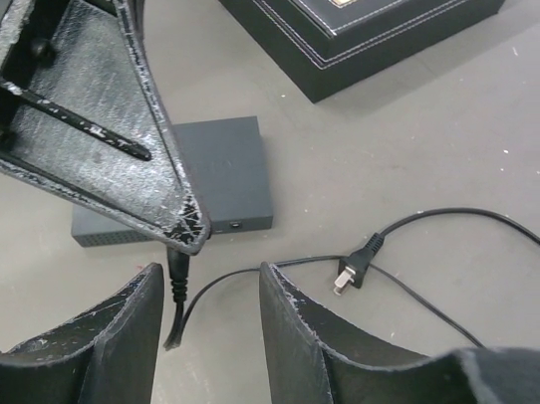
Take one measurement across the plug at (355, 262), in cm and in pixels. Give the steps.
Real span: about 1.8 cm
Edge pixels: (345, 257), (367, 268)
Span in pixels = sqrt((367 - 345)^2 + (268 - 257)^2) = 25 px
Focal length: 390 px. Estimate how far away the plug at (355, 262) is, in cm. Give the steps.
Distance = focal length * real span / span in pixels = 390 * 1.8 / 25 = 28.1 cm
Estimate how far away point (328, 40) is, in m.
0.316
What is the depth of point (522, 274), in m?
0.295
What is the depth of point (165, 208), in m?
0.132
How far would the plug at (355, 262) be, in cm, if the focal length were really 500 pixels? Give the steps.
Distance = focal length * real span / span in pixels = 500 * 1.8 / 25 = 36.0 cm
